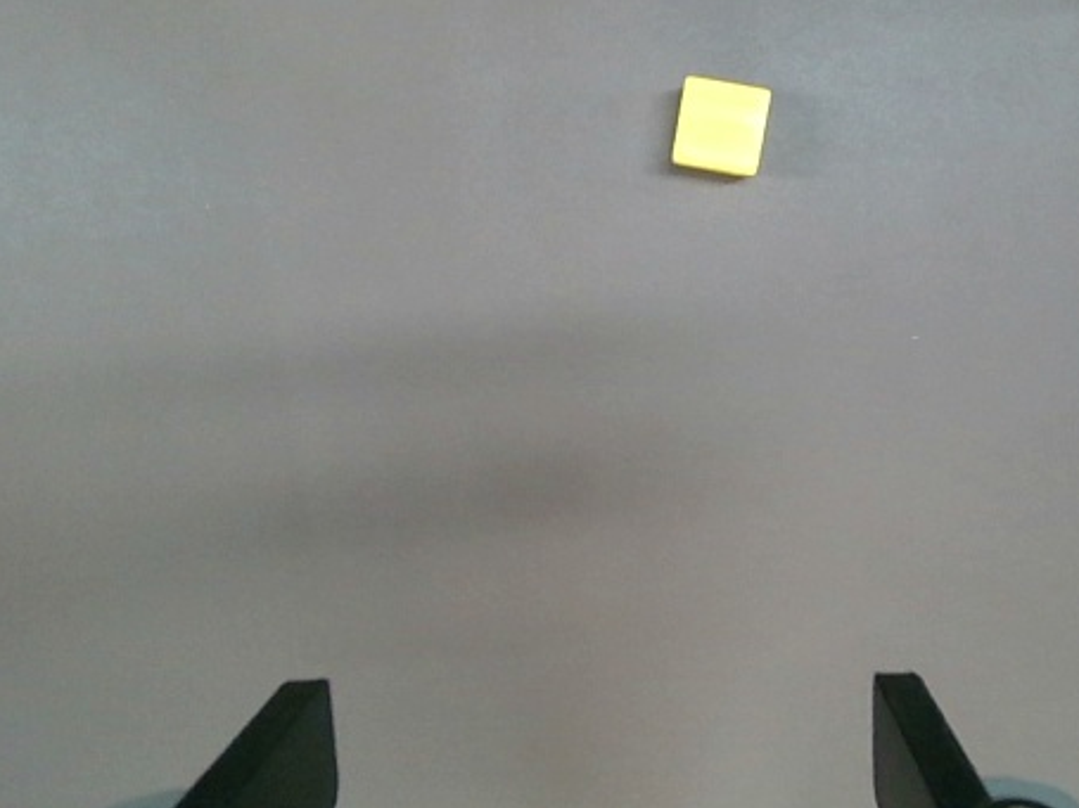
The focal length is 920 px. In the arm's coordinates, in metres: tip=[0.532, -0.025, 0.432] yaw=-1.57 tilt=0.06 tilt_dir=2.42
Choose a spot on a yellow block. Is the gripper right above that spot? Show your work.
Yellow block: at (719, 131)
Where the gripper would land: (666, 346)
Error right in the picture ≈ 0.033 m
Error up in the picture ≈ 0.130 m
Picture right, in the arm's axes = (cos(yaw), sin(yaw)) = (cos(-1.57), sin(-1.57)) = (0.001, -1.000)
Picture up, in the arm's axes = (-sin(yaw), cos(yaw)) = (1.000, 0.001)
Move = error right · picture right + error up · picture up = 0.033 · (0.001, -1.000) + 0.130 · (1.000, 0.001) = (0.130, -0.033) m
Goal = tip + move = (0.532, -0.025) + (0.130, -0.033) = (0.662, -0.058) m
Length of the move = √(0.130² + (-0.033)²) = 0.134 m
Lined up (within 0.02 m)? 0.134 ≥ 0.02, so no
